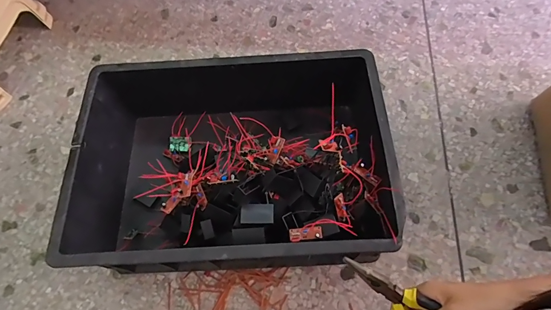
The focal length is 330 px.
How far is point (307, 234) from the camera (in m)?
0.463
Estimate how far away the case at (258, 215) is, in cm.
48.4
